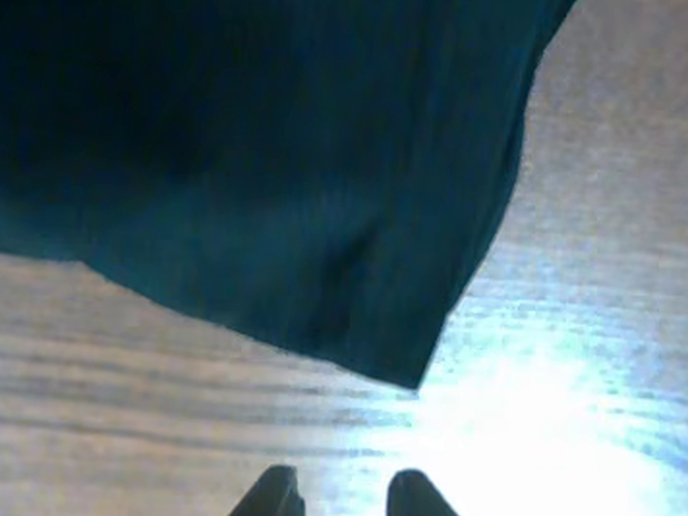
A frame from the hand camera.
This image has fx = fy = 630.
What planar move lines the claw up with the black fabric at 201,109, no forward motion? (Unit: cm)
Just 3.5 cm left and 4.4 cm up.

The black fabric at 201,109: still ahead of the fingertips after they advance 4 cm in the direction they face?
yes

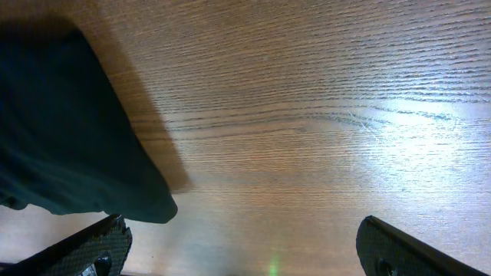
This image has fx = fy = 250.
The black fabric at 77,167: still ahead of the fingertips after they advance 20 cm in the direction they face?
no

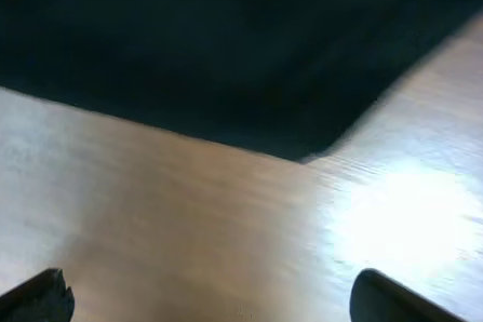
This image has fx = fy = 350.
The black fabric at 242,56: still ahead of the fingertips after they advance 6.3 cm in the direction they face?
yes

